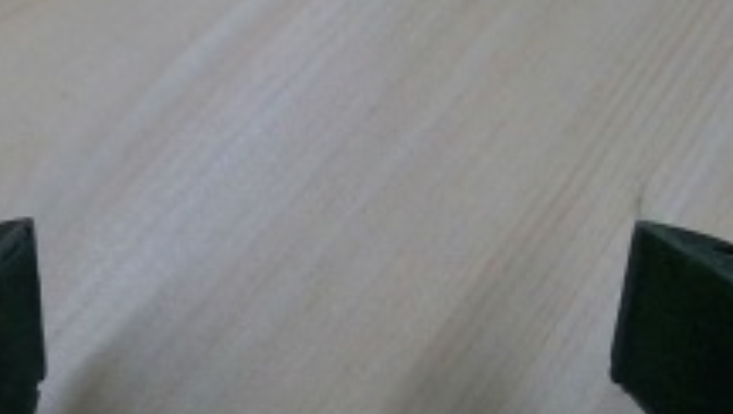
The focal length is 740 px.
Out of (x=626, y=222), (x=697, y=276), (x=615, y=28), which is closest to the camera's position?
(x=697, y=276)

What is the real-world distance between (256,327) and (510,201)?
51 millimetres

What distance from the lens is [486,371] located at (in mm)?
120

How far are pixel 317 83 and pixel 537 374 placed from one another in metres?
0.065

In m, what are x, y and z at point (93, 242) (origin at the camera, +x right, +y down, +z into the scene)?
(-0.046, 0.006, 0.118)

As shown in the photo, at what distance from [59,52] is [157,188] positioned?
0.116 ft

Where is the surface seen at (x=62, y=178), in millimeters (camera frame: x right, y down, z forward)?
(-53, -5, 122)

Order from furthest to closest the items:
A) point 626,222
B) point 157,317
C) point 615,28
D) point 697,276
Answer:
point 615,28 > point 626,222 > point 157,317 > point 697,276

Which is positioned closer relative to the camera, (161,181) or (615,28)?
(161,181)

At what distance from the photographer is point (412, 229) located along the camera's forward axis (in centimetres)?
12.9

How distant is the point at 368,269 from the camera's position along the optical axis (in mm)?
124

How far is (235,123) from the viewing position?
13.3 centimetres

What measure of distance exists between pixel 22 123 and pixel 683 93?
0.414 ft

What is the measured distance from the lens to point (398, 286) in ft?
0.407

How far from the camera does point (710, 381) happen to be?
85mm

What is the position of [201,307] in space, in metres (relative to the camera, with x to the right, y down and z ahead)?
(-0.027, 0.016, 0.116)

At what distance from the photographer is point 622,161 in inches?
5.63

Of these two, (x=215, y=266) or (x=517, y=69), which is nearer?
(x=215, y=266)

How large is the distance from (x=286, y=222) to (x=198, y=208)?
0.015 m

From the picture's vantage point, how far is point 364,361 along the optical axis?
11.7cm

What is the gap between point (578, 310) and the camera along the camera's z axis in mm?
128

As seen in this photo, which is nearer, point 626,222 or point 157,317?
point 157,317
